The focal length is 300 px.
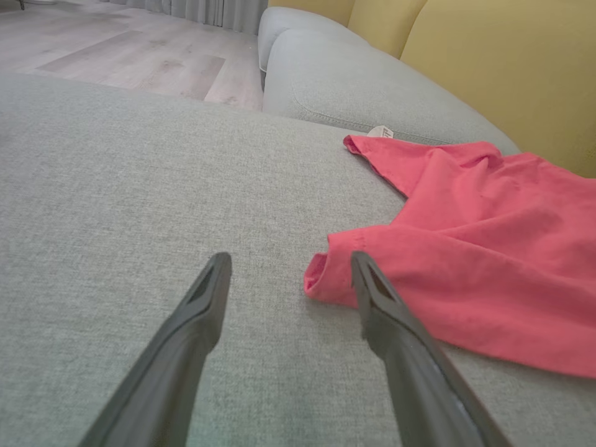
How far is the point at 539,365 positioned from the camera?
0.156 metres

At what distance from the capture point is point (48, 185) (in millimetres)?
172

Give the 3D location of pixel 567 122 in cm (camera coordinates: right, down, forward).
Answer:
(57.1, -21.4, 64.4)

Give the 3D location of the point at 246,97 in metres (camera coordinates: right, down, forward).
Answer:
(-0.258, -0.635, 1.548)

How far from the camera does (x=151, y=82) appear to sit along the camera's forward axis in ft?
4.595

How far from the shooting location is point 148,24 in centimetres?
242.7

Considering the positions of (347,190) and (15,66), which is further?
(15,66)

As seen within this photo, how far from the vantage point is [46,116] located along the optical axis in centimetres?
23.6

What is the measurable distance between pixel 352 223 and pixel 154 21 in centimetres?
317.3

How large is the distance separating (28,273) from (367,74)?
78.9 centimetres

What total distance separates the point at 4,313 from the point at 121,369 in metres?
0.056

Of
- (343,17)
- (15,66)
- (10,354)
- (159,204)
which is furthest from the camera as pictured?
(343,17)

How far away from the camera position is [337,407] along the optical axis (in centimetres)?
12.0

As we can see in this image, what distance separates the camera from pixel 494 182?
0.301 m

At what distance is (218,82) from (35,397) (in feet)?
5.826

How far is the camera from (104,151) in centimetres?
21.2

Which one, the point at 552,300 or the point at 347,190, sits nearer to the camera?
the point at 552,300

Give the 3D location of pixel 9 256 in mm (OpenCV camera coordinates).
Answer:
(-135, 15, 133)

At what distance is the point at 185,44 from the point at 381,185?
2424 millimetres

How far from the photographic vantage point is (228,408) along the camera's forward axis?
0.364ft

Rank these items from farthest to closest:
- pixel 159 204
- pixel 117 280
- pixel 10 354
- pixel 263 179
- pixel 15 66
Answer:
pixel 15 66
pixel 263 179
pixel 159 204
pixel 117 280
pixel 10 354

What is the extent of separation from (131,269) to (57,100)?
23.1cm
